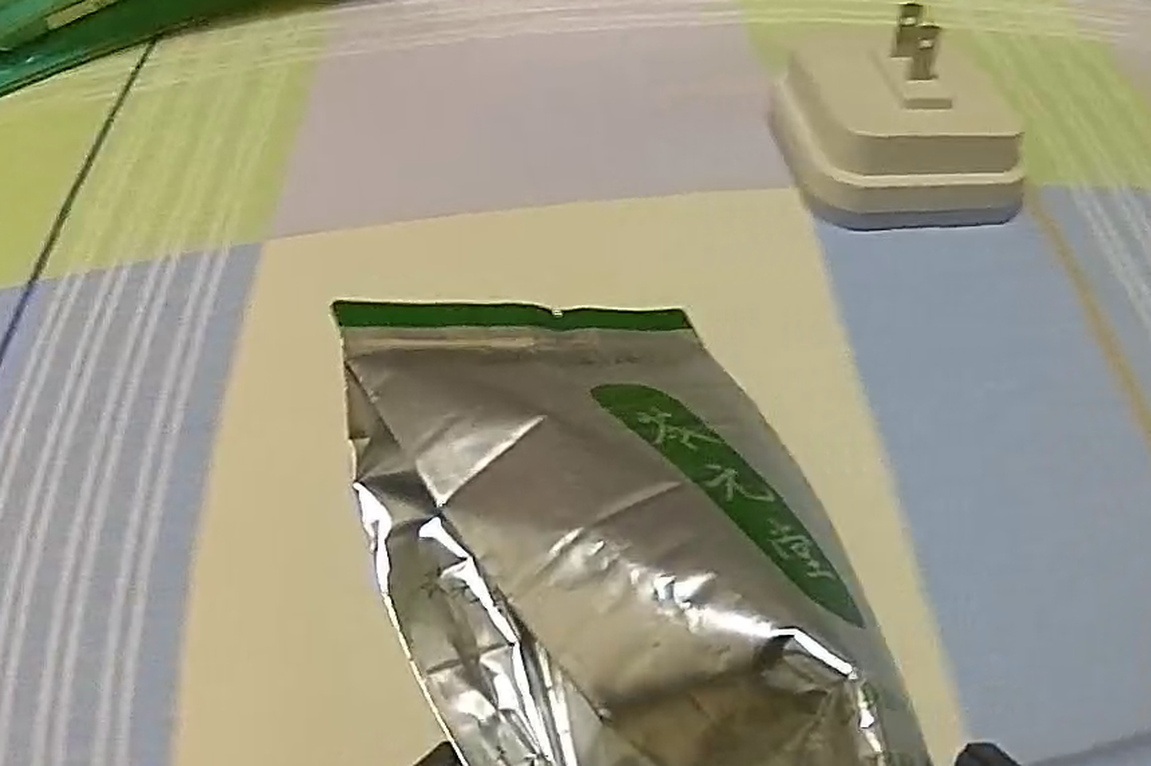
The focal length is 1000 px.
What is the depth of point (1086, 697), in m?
0.185
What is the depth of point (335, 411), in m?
0.208
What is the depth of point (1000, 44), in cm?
32.5
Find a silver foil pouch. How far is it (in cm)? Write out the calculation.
Pixel: (654, 668)
Edge pixels: (445, 727), (858, 590)
Size in the image = sqrt((858 - 445)^2 + (727 - 590)^2) = 435 px
Real size ≈ 6.3 cm
Depth = focal length * real size / size in the image = 1000 * 6.3 / 435 = 14.5 cm
